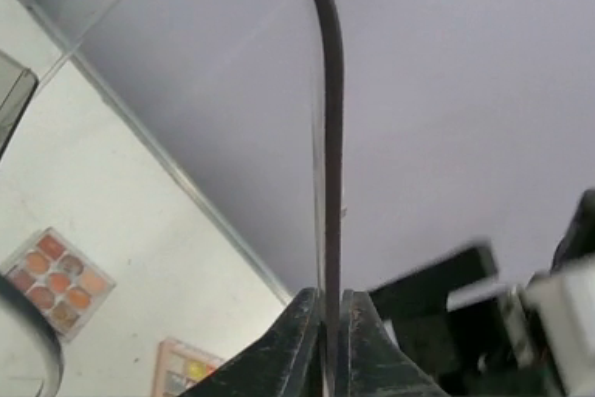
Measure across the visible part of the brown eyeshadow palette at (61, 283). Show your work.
True span ≈ 7.3 cm
Edge pixels: (24, 245), (91, 313)
Apparent span = √((91 - 24)² + (313 - 245)²) = 95 px
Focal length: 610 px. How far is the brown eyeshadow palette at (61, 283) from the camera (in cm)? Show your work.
Distance from the camera = focal length × true span / apparent span = 610 × 7.3 / 95 = 46.9 cm
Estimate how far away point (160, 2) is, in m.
0.624
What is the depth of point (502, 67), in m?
0.574
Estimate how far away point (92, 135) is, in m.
0.578
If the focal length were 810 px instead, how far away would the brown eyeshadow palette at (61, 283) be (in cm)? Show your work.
Distance from the camera = focal length × true span / apparent span = 810 × 7.3 / 95 = 62.2 cm
